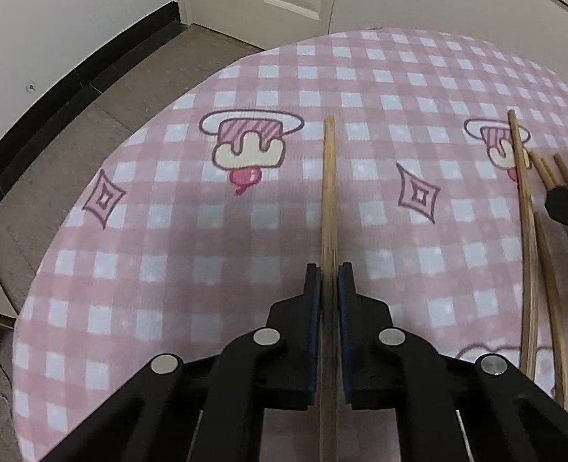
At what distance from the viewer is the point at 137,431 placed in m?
0.054

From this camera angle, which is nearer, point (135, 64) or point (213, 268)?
point (213, 268)

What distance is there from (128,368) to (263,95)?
0.152 m

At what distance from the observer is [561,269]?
0.130 m

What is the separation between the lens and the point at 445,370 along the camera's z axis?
6.5cm

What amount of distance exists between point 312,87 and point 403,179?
7.6cm

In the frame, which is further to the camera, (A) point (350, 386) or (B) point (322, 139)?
(B) point (322, 139)

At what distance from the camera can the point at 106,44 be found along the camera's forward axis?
108.8 cm

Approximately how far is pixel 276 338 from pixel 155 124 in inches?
5.32

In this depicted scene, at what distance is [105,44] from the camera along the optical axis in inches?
43.14

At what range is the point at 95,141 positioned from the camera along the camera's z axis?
1.029m

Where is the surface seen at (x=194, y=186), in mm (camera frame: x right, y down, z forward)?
(-42, -20, 149)

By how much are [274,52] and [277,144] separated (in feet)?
0.259

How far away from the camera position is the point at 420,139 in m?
0.163

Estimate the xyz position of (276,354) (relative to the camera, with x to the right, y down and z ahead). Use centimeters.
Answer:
(-0.3, 3.2, 8.0)

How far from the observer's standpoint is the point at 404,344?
76 mm

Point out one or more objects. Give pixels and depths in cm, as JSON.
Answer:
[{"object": "pink checked tablecloth", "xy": [178, 267], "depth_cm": 13.3}, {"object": "loose chopsticks", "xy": [528, 234], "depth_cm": 13.8}, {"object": "wooden chopstick", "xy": [327, 181], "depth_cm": 14.9}, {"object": "tiled floor", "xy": [58, 181], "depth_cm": 96.4}]

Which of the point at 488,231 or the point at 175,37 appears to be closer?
the point at 488,231
